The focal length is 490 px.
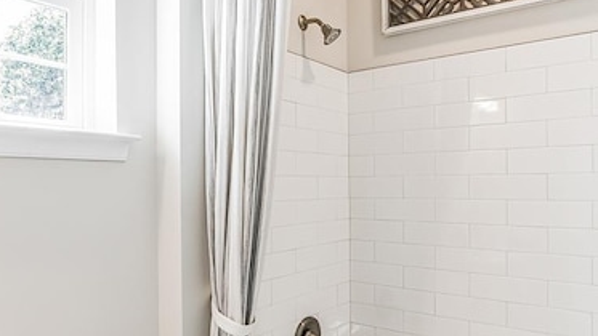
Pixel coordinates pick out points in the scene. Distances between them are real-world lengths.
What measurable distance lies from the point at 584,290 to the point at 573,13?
96 cm

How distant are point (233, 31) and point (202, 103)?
24 centimetres

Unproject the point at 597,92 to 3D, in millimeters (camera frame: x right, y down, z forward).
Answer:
(1006, -255, 1596)

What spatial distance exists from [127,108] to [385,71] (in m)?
1.11

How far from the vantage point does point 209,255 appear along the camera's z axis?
4.84ft

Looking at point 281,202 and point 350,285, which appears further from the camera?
point 350,285

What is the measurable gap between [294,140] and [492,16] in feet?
2.90

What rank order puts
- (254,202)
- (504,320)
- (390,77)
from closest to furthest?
1. (254,202)
2. (504,320)
3. (390,77)

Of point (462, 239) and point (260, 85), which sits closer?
point (260, 85)

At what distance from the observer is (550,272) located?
5.47 ft

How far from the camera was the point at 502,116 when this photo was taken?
5.88ft

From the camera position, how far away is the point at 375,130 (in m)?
2.12

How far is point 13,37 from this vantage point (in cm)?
132

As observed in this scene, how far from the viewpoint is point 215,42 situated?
149 centimetres

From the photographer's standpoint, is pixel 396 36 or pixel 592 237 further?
pixel 396 36

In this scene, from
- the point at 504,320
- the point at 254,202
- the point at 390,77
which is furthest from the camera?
the point at 390,77

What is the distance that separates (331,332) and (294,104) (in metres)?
0.98

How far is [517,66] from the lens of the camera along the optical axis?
1762 millimetres

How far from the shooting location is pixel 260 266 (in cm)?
143

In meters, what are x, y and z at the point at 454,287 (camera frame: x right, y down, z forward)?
(0.62, 0.48, 1.88)

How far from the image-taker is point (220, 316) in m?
1.41

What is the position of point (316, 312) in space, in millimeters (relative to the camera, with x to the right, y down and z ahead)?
(76, 602, 1988)

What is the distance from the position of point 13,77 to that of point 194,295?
2.49 ft
